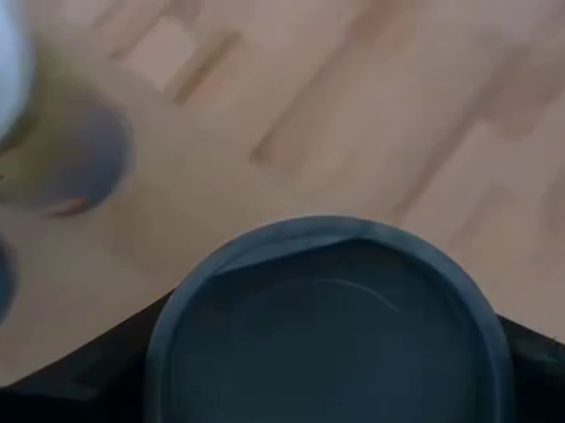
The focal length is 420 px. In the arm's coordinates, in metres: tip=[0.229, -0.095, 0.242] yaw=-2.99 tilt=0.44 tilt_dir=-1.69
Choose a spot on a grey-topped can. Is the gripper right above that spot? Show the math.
Grey-topped can: at (328, 345)
Going straight down, the gripper lands at: (316, 311)
Offset right in the picture ~ -0.001 m
Offset up in the picture ~ -0.007 m
Picture right, in the arm's axes = (cos(yaw), sin(yaw)) = (cos(-2.99), sin(-2.99)) = (-0.989, -0.151)
Picture up, in the arm's axes = (-sin(yaw), cos(yaw)) = (0.151, -0.989)
Move = offset right * picture right + offset up * picture up = -0.001 * (-0.989, -0.151) + (-0.007) * (0.151, -0.989) = (0.000, 0.007) m
Goal = tip + move = (0.229, -0.095) + (0.000, 0.007) = (0.229, -0.088) m
Distance to move = sqrt(0.000**2 + 0.007**2) = 0.007 m
Lined up (within 0.02 m)? 0.007 < 0.02, so yes
